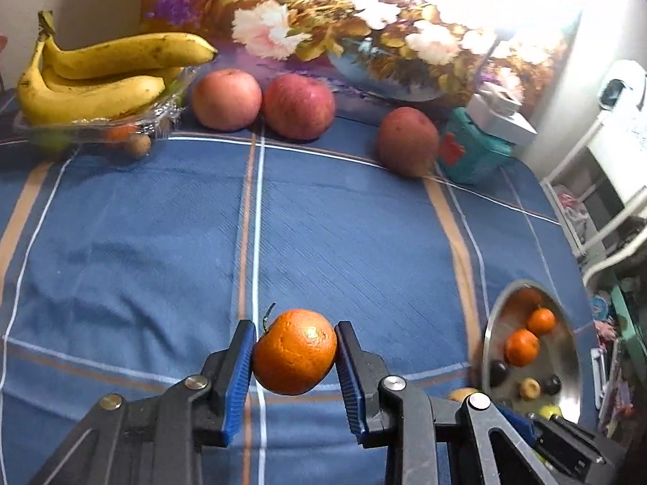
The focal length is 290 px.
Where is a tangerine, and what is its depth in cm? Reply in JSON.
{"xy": [294, 352], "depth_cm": 9.8}
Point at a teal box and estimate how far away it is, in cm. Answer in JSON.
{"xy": [472, 155], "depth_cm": 30.7}
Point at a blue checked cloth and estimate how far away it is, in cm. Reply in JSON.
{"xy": [144, 241], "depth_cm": 20.4}
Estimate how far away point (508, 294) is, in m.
0.228
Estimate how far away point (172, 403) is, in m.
0.065
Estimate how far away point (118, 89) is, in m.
0.192
